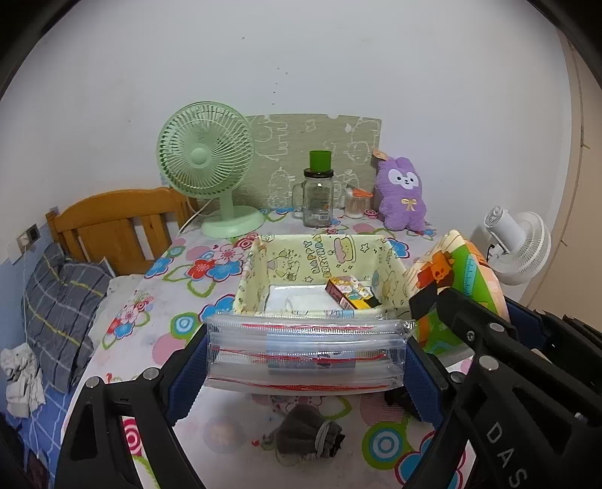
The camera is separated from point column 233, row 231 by 0.54 m.
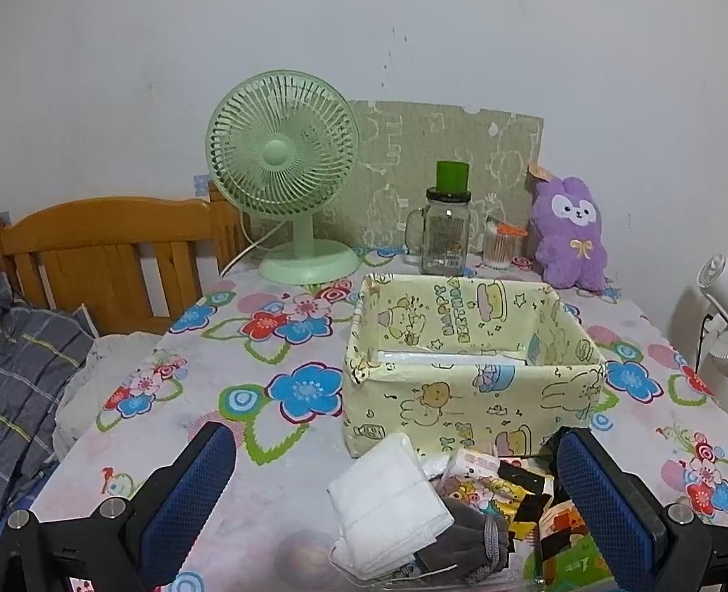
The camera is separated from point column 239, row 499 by 0.26 m.
